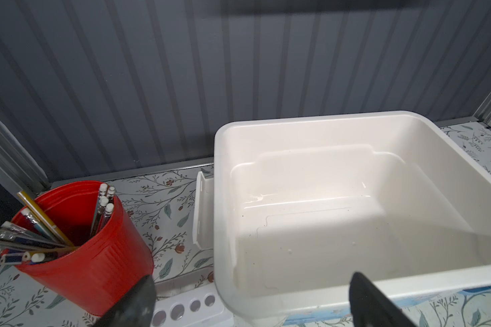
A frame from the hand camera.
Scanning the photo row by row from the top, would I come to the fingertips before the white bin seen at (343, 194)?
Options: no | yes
no
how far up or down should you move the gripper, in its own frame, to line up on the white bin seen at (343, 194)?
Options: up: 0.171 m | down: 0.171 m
down: 0.171 m
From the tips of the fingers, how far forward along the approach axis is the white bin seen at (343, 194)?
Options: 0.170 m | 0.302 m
0.302 m
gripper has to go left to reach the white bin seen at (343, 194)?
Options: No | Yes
No
